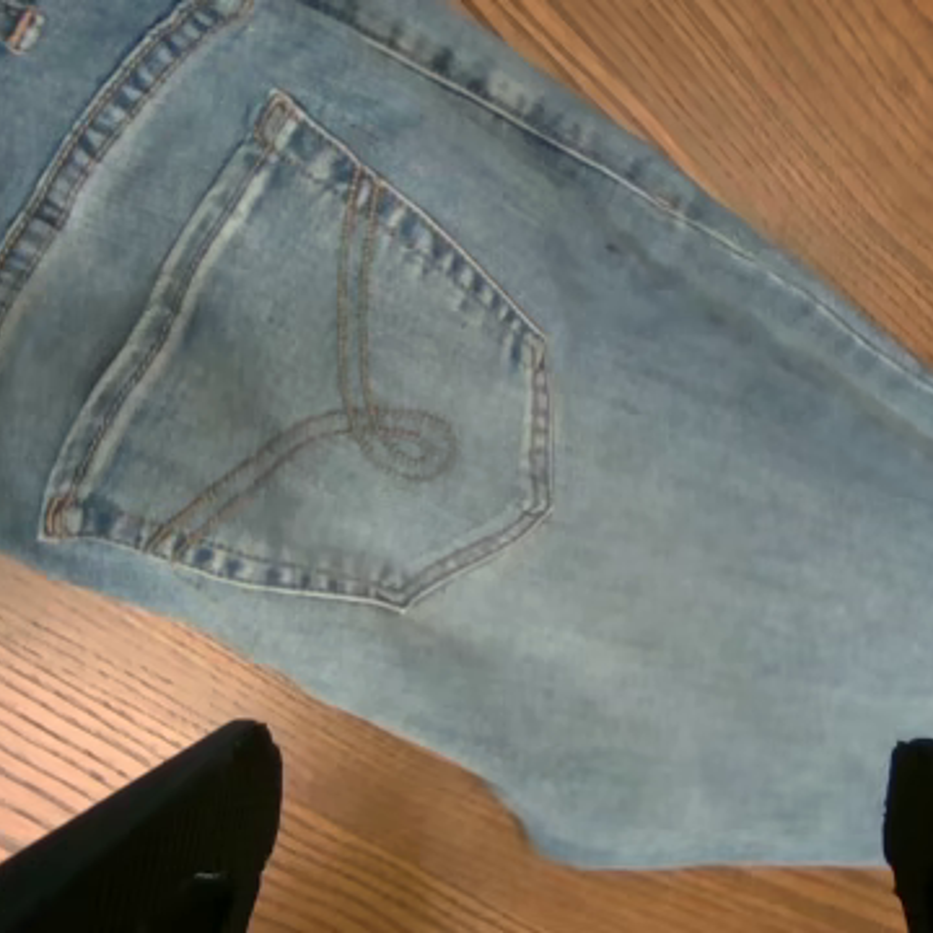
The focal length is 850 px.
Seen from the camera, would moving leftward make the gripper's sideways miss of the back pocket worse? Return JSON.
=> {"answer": "no"}
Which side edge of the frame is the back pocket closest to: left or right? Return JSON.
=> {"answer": "left"}
